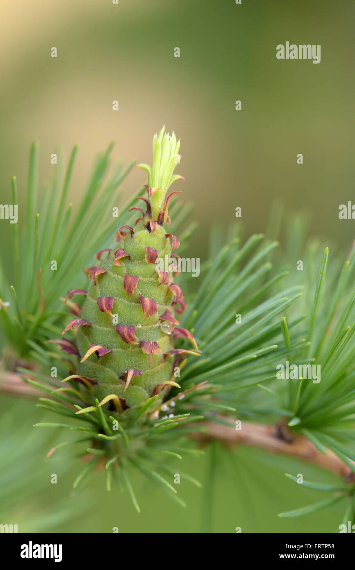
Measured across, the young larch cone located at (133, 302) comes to 1.5 cm.
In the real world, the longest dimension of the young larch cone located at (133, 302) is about 3.9 cm.
